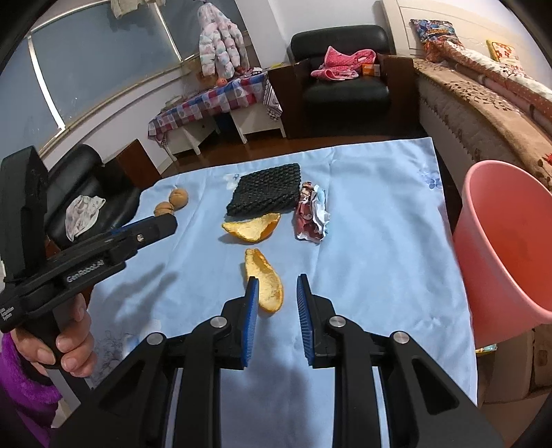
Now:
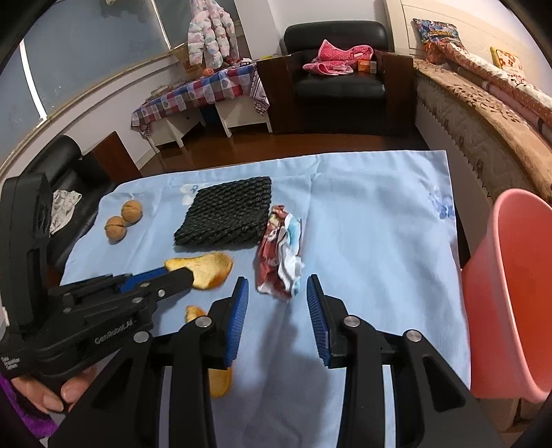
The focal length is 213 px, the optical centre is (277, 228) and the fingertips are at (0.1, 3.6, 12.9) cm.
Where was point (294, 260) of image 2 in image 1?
[323, 212]
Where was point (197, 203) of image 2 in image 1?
[241, 185]
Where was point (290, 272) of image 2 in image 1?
[321, 219]
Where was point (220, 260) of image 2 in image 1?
[266, 221]
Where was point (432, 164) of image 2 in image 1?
[420, 148]
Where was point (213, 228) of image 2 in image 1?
[259, 199]
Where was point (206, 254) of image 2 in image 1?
[254, 219]
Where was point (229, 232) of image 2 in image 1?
[273, 200]
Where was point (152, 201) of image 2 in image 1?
[197, 189]
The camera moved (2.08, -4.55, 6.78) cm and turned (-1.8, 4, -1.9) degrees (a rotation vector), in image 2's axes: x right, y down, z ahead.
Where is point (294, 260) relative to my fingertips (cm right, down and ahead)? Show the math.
Match in image 1: (323, 212)
Lens distortion: small
Without the rotation = (323, 212) rotated by (1.8, -4, 1.9) degrees = (308, 207)
Parallax in y = 207 − 260 = -53 px
Pixels from centre = 207 − 228 = -21 px
Depth = (focal length × move down − pixels from centre × move ahead) ÷ parallax = (213 × (-4.55) − (-21) × 6.78) ÷ (-53) = (-969.15 − (-142.38)) ÷ (-53) = -826.77 ÷ (-53) = 15.6 cm
Right of the camera = (x − centre x) × depth ÷ focal length = (294 − 277) × 15.6 ÷ 213 = 1.2 cm
Down from the camera = (y − centre y) × depth ÷ focal length = (260 − 228) × 15.6 ÷ 213 = 2.3 cm
From the fingertips = (right, down, depth) − fingertips = (1.2, 2.3, 15.6) − (0.1, 3.6, 12.9) = (1.1, -1.3, 2.7) cm
If I closed now, would that point be between the fingertips? no
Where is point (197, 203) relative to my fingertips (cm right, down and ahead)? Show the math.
Match in image 1: (241, 185)
Lens distortion: too large to triangulate
Depth ≈ 23.2 cm
Right of the camera ≈ -9.2 cm
Down from the camera ≈ -2.9 cm
From the fingertips = (right, down, depth) − fingertips = (-9.2, -2.9, 23.2) − (0.1, 3.6, 12.9) = (-9.3, -6.5, 10.3) cm
If I closed now, would that point be between the fingertips? no
